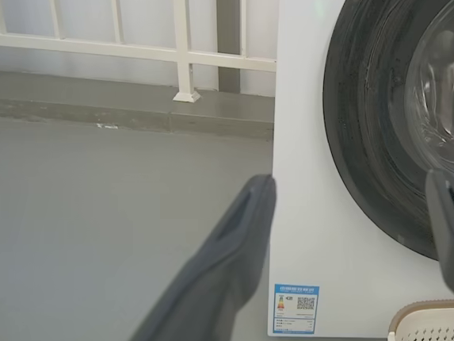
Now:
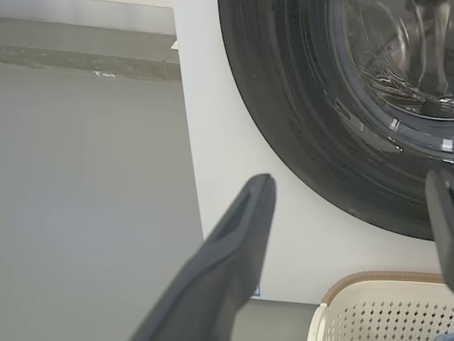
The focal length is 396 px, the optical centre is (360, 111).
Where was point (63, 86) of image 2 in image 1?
[66, 140]
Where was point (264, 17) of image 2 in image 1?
[358, 89]
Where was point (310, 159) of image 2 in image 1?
[381, 204]
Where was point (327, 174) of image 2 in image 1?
[394, 217]
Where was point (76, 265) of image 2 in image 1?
[123, 320]
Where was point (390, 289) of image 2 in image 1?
[437, 317]
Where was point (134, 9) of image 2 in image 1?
[135, 62]
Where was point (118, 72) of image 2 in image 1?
[120, 124]
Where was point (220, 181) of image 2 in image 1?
[294, 228]
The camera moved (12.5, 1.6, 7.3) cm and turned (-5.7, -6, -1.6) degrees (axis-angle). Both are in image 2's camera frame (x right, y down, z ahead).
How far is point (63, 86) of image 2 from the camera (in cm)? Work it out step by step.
In image 1: (66, 140)
Lens distortion: too large to triangulate
Depth by eye ≈ 105.6 cm
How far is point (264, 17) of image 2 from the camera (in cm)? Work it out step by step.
In image 1: (358, 89)
Lens distortion: small
With the camera's turn undone = (358, 89) rotated by (5.7, 6, 1.6) degrees = (401, 49)
Disparity in x = 401 − 264 = 137 px
Pixels from centre = 401 − 360 = 41 px
Depth = (focal length × move right − pixels from centre × move ahead) ÷ disparity = (396 × 12.5 − 41 × 7.3) ÷ 137 = (4950 − 299.3) ÷ 137 = 4650.7 ÷ 137 = 33.9 cm
